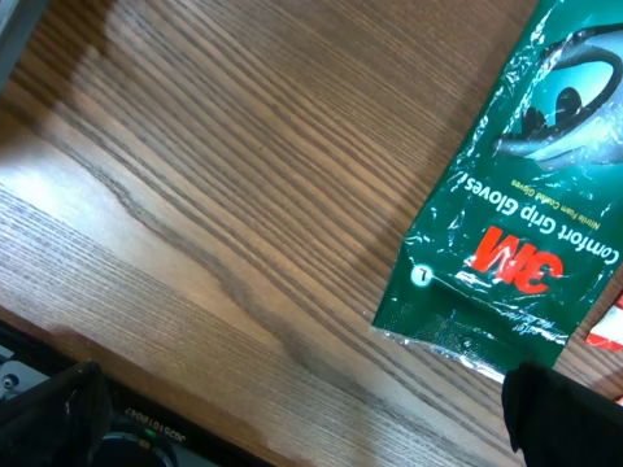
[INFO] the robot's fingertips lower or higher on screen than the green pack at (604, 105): Lower.
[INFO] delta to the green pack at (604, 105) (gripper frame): Right by 16.6cm; up by 3.4cm; forward by 17.4cm.
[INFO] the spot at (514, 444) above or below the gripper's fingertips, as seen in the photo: Below.
